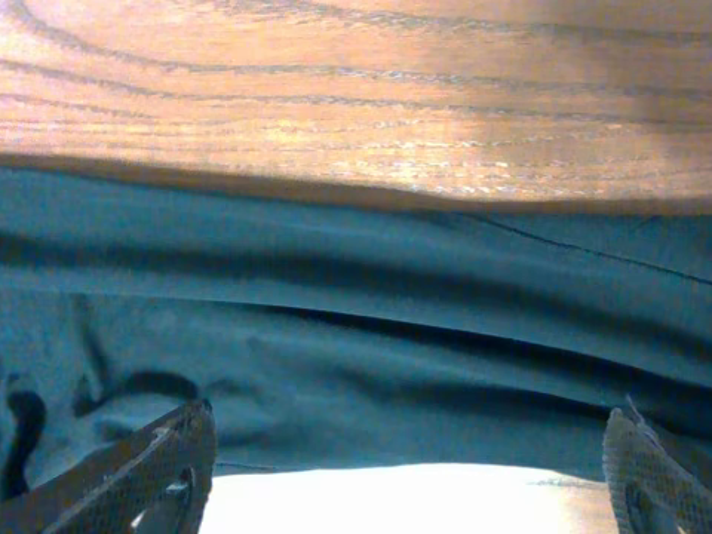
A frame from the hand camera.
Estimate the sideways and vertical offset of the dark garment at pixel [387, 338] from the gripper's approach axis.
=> Left: 10 mm, then down: 40 mm
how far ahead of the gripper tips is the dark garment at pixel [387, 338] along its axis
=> 97 mm
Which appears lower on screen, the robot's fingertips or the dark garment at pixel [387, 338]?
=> The robot's fingertips
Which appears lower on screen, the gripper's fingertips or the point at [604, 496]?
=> The point at [604, 496]
